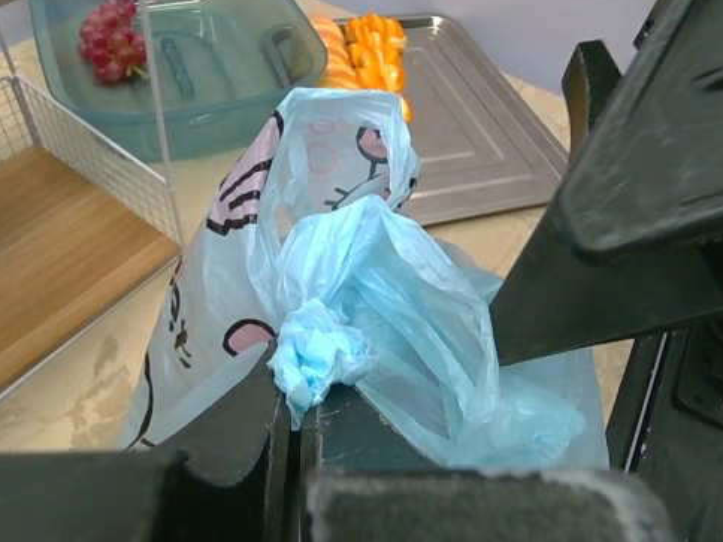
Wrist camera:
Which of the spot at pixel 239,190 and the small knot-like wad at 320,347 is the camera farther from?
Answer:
The spot at pixel 239,190 is the more distant one.
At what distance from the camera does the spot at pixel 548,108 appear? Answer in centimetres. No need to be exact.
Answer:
The camera is 67 centimetres from the spot at pixel 548,108.
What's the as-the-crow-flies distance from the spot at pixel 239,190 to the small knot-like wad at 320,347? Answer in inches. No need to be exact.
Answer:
I get 3 inches.
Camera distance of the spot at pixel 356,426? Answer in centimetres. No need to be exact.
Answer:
Maybe 9 centimetres.
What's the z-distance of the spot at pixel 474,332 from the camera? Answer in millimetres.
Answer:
I'd estimate 148 millimetres.
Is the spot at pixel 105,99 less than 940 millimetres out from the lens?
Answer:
yes
